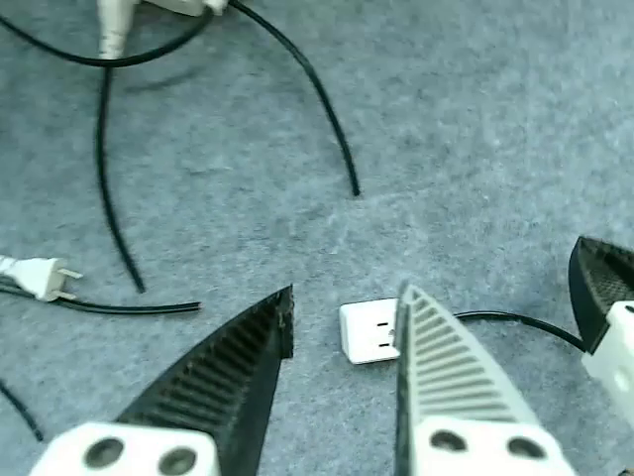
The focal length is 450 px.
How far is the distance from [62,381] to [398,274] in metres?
0.21

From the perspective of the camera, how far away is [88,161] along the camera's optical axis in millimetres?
248

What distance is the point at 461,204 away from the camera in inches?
10.24

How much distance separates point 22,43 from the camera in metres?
0.24

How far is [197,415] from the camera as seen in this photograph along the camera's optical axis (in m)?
0.08

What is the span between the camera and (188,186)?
0.825 feet

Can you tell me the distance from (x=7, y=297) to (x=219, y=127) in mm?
155

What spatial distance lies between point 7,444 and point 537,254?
0.33 metres

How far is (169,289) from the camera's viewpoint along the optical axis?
258 millimetres

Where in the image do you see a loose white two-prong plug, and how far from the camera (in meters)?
(40, 276), 0.242 meters

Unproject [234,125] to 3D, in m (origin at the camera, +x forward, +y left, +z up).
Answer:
(0.249, 0.046, 0.063)

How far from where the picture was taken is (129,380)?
10.34 inches

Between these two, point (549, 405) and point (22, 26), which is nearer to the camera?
point (22, 26)

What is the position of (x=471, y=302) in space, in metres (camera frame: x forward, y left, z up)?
(0.266, -0.091, -0.038)

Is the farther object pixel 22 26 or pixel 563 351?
pixel 563 351

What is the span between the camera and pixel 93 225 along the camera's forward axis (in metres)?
0.25

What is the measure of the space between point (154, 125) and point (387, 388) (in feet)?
0.66
